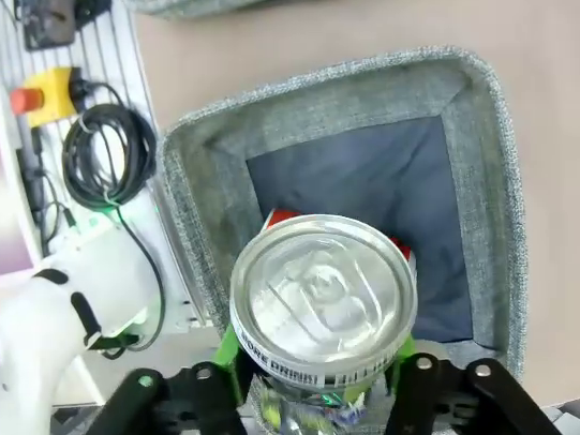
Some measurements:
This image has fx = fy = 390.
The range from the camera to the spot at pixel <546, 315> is 11.6in.
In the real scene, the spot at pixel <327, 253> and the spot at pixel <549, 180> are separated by 9.6in, point to point.
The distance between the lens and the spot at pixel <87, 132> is 19.4in.
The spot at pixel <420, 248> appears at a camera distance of 12.0in.
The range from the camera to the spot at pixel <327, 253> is 4.8in.
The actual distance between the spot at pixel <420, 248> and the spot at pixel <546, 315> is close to 5.6in.
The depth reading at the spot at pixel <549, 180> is 10.4in.
